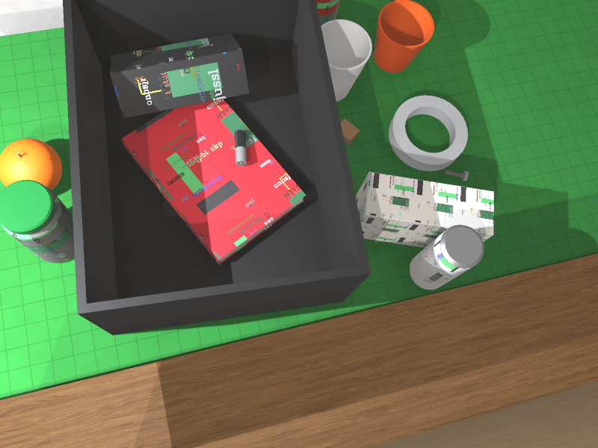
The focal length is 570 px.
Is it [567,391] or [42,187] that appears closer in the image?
[42,187]

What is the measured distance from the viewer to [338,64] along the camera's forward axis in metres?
0.856

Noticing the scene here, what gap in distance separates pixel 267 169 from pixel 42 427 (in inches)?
45.36

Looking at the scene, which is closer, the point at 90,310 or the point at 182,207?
the point at 90,310

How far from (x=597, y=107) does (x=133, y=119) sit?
0.719 m

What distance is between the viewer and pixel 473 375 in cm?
167.6

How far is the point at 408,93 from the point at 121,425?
1189 mm

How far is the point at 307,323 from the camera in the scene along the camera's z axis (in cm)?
76.3

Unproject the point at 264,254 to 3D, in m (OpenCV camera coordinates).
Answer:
(-0.047, 0.042, 0.769)

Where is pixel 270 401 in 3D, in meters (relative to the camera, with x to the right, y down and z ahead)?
(-0.079, 0.498, 1.594)

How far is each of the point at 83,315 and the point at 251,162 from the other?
314mm

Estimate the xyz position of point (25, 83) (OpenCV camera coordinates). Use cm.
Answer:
(-39.3, -20.2, 81.4)

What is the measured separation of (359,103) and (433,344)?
3.408 feet

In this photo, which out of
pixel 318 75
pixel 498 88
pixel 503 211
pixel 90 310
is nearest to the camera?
pixel 90 310

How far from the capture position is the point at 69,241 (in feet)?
2.286

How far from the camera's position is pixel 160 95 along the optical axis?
727 millimetres

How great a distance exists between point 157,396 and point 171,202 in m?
0.979

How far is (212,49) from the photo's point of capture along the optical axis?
0.735 meters

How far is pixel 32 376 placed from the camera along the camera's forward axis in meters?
0.694

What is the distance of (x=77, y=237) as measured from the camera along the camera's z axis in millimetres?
582

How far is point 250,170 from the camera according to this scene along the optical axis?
0.778 m

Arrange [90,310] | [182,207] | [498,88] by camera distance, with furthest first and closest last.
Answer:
[498,88] > [182,207] > [90,310]

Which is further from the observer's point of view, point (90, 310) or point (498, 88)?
point (498, 88)
